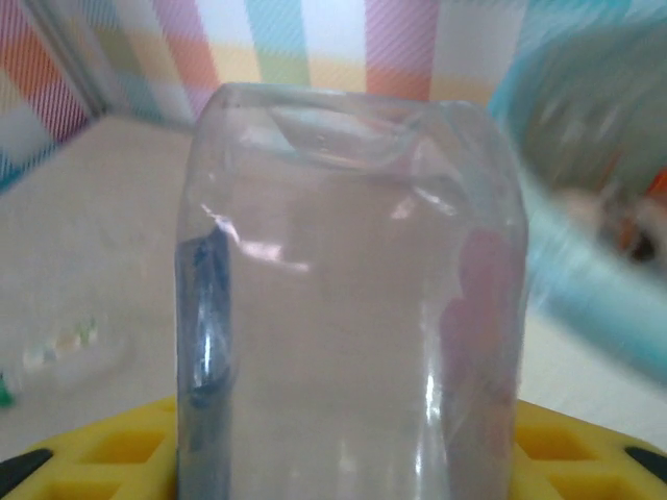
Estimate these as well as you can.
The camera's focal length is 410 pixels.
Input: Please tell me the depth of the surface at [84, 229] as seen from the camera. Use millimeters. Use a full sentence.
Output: The estimated depth of the surface at [84, 229] from the camera is 622mm.
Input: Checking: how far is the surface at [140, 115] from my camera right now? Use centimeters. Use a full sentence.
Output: Relative to the camera, the surface at [140, 115] sits at a depth of 83.6cm.
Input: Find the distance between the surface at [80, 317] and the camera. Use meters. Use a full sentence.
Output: Looking through the camera, the surface at [80, 317] is about 0.522m away.
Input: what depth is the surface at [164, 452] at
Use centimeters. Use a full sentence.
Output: The depth of the surface at [164, 452] is 6.3cm.
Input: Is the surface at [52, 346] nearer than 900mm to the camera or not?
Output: Yes.
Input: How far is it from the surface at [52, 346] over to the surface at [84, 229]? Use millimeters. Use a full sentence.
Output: As the crow flies, the surface at [52, 346] to the surface at [84, 229] is 247mm.
